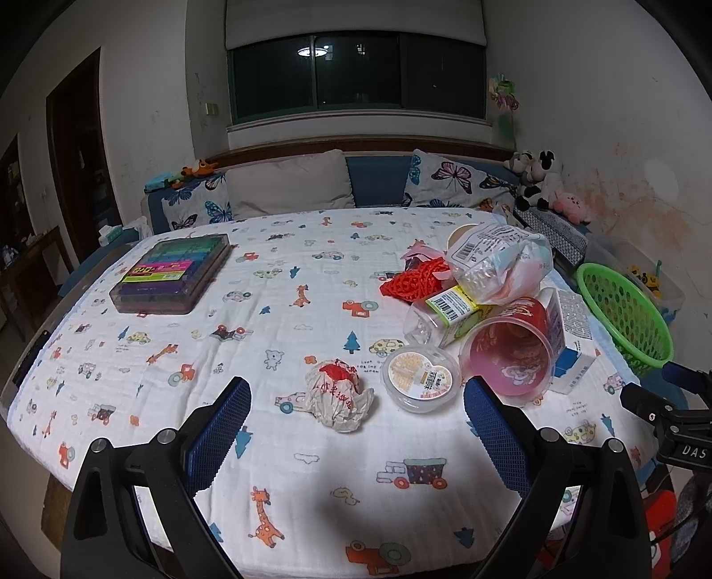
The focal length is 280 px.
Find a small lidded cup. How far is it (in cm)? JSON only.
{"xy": [421, 379], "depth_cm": 22.1}
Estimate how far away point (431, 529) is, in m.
0.142
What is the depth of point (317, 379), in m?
0.208
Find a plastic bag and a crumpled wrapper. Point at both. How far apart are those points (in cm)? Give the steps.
Plastic bag: at (499, 263), depth ≈ 25.1 cm
Crumpled wrapper: at (337, 397), depth ≈ 20.2 cm
Difference across the image ≈ 19.6 cm
Depth difference = 25.1 - 20.2 = 4.9 cm
Straight-line distance = sqrt(difference across the image^2 + depth difference^2) = sqrt(19.6^2 + 4.9^2) = 20.2 cm
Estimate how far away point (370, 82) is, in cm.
158.5
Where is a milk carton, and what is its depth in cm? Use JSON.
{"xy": [572, 343], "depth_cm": 19.5}
